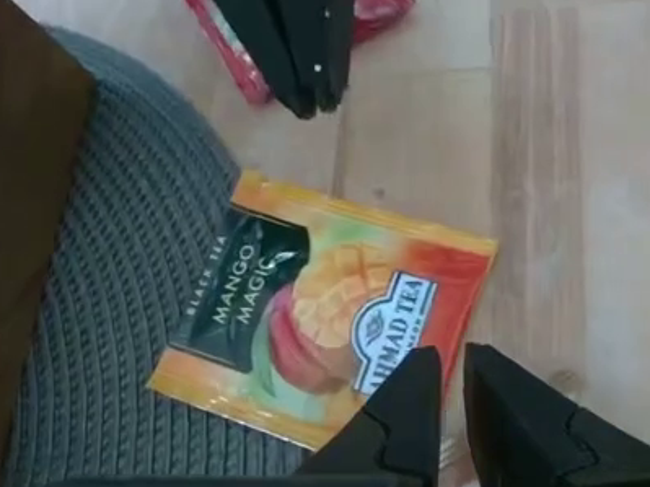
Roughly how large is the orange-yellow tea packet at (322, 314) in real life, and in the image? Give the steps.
Real span ~ 6.6 cm
Endpoints: (279, 435), (361, 207)
Span in pixels = sqrt((361 - 279)**2 + (435 - 207)**2) = 242 px
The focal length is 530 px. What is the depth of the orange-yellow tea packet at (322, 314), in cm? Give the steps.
Depth = focal length * real span / span in pixels = 530 * 6.6 / 242 = 14.5 cm
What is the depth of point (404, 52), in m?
0.17
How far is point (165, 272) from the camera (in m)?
0.16
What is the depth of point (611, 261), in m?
0.14
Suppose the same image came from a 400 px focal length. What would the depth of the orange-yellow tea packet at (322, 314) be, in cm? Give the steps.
Depth = focal length * real span / span in pixels = 400 * 6.6 / 242 = 10.9 cm
